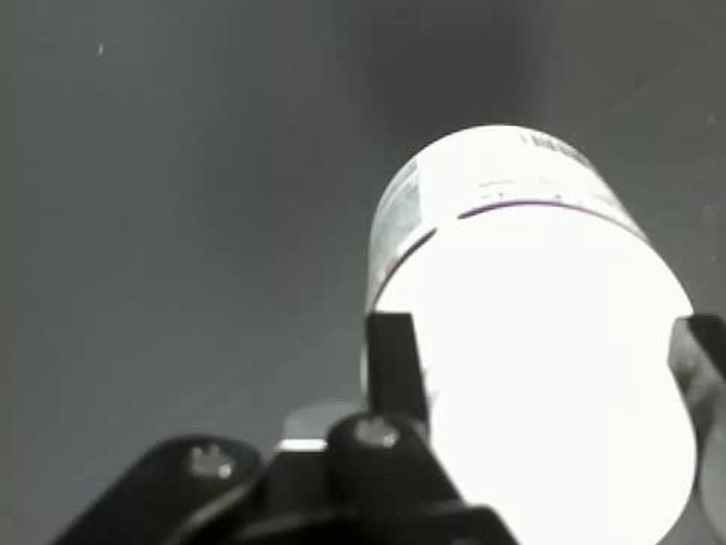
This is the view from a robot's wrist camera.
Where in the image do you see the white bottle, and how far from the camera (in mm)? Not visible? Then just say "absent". (535, 252), 172 millimeters
